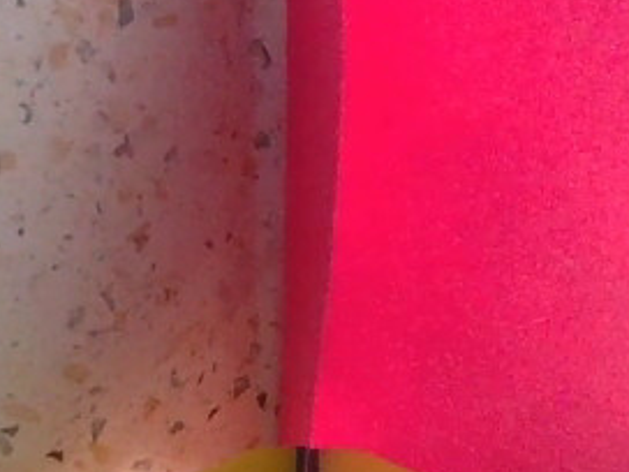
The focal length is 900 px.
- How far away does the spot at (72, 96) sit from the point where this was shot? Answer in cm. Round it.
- That's 9 centimetres.
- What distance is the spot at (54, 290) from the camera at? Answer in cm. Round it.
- It's 9 centimetres away.
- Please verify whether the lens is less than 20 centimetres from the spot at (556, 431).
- yes
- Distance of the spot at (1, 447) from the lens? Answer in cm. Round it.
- I'd estimate 9 centimetres.
